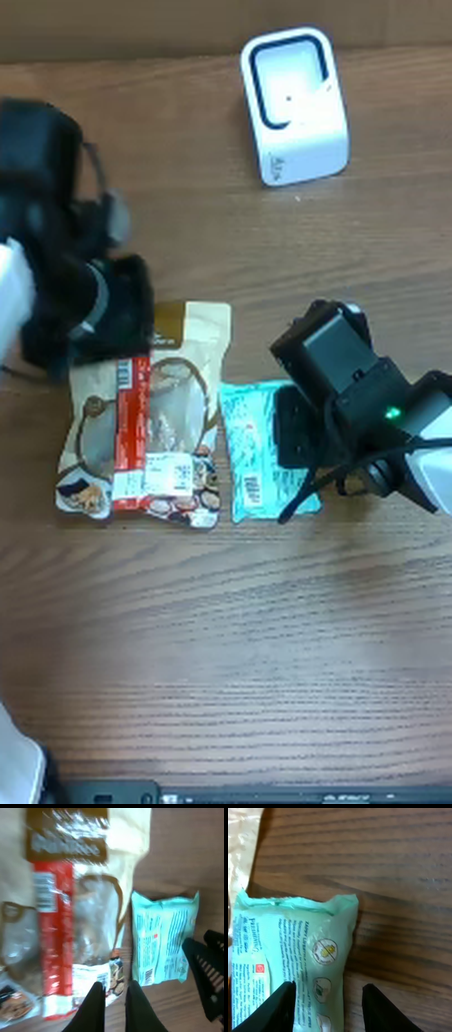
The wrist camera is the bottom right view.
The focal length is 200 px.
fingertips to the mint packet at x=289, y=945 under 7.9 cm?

Yes

